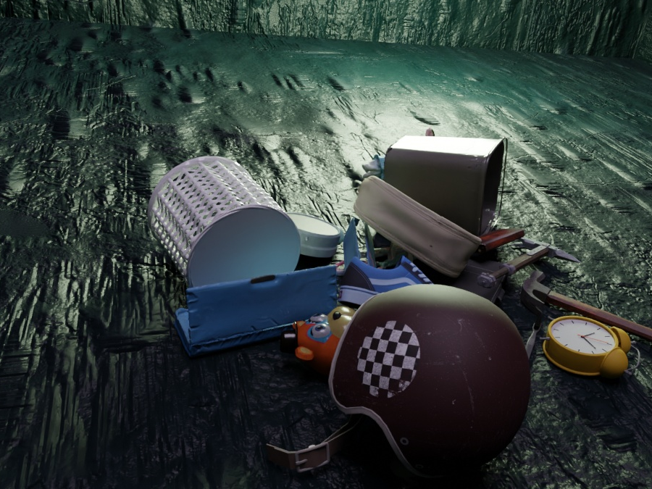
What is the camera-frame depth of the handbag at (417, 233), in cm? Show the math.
Edge pixels: (357, 193), (469, 259)
Actual size across the view ≈ 23.5 cm
Size in pixels = sqrt((469 - 357)^2 + (259 - 193)^2) = 130 px
Focal length ≈ 660 px
Depth = focal length * actual size / size in pixels = 660 * 23.5 / 130 = 119.3 cm
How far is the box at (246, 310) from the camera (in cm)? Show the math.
Edge pixels: (175, 324), (337, 298)
Actual size across the view ≈ 24.4 cm
Size in pixels = sqrt((337 - 175)^2 + (324 - 298)^2) = 164 px
Depth = focal length * actual size / size in pixels = 660 * 24.4 / 164 = 98.2 cm
